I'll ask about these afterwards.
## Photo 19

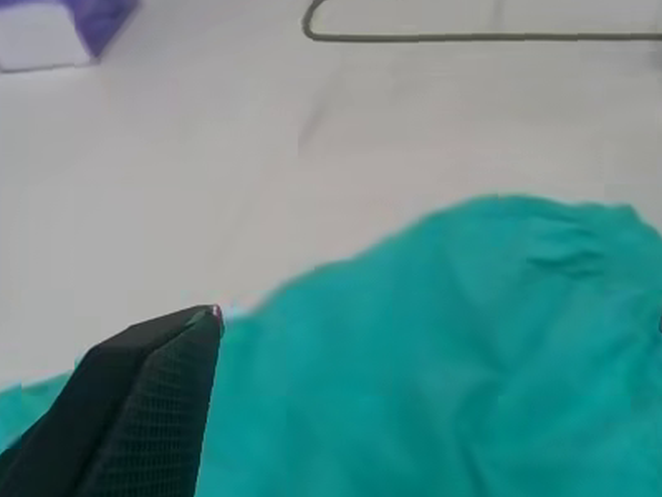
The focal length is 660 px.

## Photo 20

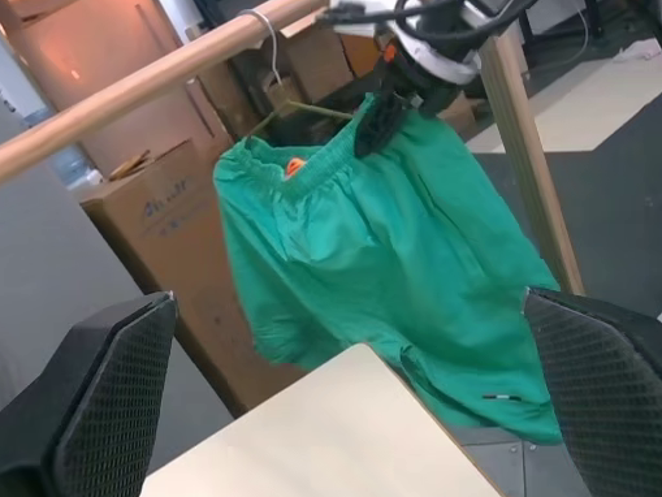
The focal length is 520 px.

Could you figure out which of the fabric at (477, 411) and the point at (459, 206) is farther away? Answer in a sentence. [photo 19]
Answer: That's the point at (459, 206).
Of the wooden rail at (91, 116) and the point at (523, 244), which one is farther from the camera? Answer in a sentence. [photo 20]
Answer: The point at (523, 244) is the more distant one.
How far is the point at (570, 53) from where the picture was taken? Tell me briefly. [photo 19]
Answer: Around 43.4 centimetres.
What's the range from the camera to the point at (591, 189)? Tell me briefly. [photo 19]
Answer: About 33.8 centimetres.
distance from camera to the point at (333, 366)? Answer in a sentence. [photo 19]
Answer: The point at (333, 366) sits about 27.6 centimetres away.
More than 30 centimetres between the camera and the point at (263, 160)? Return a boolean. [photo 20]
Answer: true
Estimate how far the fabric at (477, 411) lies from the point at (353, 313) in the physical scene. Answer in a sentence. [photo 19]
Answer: It comes to 7.2 centimetres.
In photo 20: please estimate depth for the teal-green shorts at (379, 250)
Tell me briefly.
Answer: Somewhere near 50.2 centimetres.
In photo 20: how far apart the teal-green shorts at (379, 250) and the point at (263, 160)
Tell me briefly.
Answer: Roughly 16.7 centimetres.
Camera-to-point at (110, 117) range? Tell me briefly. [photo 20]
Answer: 40.5 centimetres or so.
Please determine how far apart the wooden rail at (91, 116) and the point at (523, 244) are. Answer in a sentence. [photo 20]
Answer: My estimate is 39.0 centimetres.
